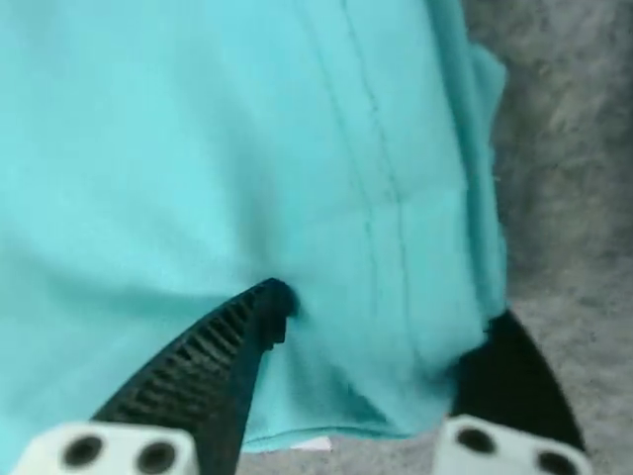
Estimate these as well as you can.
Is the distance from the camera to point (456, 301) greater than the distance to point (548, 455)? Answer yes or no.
yes
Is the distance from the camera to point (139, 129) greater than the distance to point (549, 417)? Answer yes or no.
yes
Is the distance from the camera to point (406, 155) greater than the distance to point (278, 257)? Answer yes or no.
no
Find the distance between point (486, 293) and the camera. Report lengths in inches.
4.1 inches
